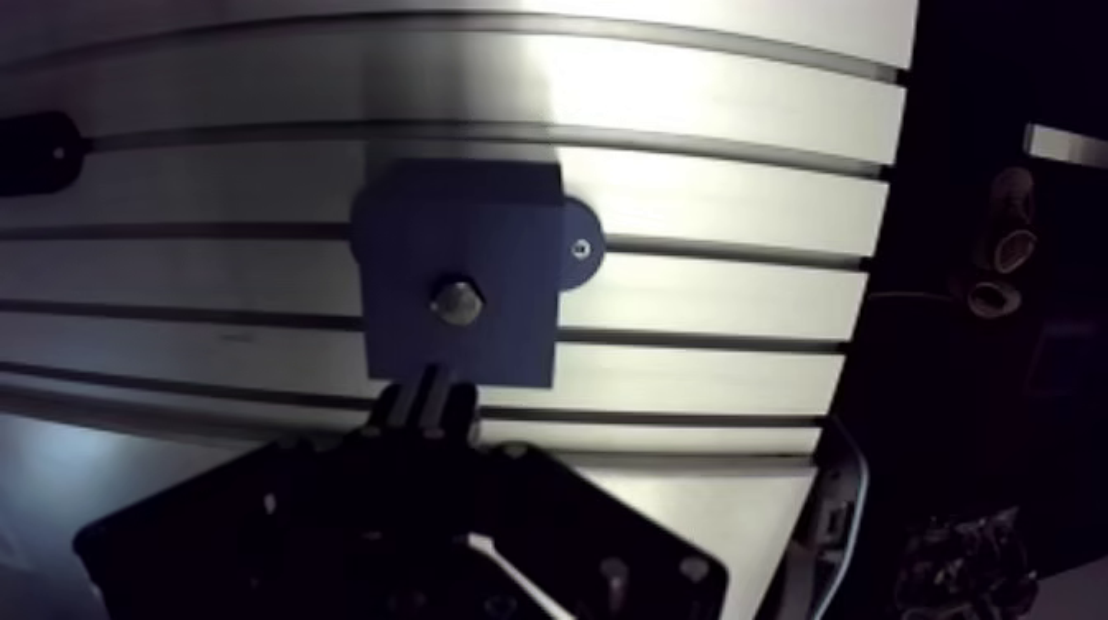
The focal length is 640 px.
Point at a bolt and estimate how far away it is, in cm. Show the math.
Pixel: (455, 302)
Endpoints: (441, 286), (474, 319)
Size in pixels = sqrt((474 - 441)^2 + (319 - 286)^2) = 47 px
Real size: about 1.7 cm
Distance from the camera = focal length * real size / size in pixels = 640 * 1.7 / 47 = 23.1 cm
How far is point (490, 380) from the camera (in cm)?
24.7
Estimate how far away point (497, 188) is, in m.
0.234
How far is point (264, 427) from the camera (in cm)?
34.8
